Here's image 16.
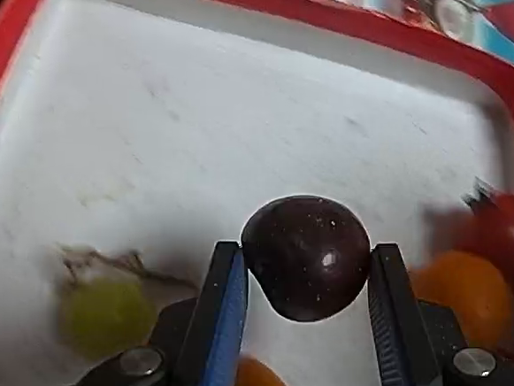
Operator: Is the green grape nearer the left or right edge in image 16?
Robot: left
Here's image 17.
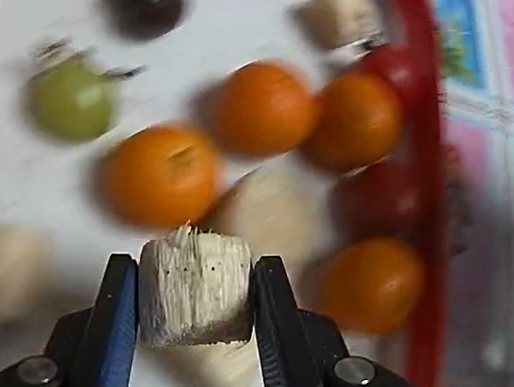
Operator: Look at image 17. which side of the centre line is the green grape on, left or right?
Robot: left
